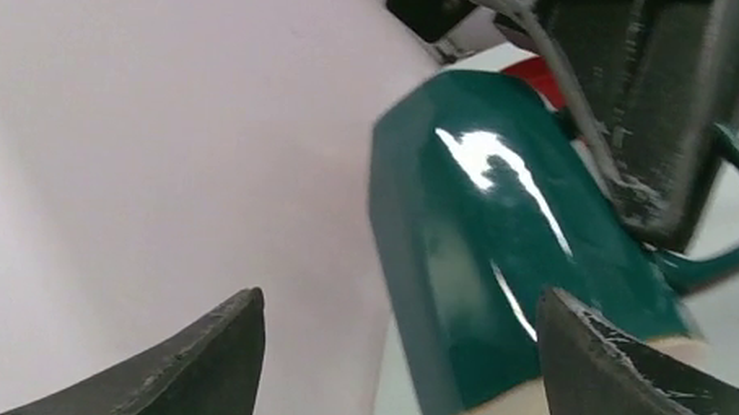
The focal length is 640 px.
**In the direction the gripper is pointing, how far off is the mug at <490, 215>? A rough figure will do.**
3 cm

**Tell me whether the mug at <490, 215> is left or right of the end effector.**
right

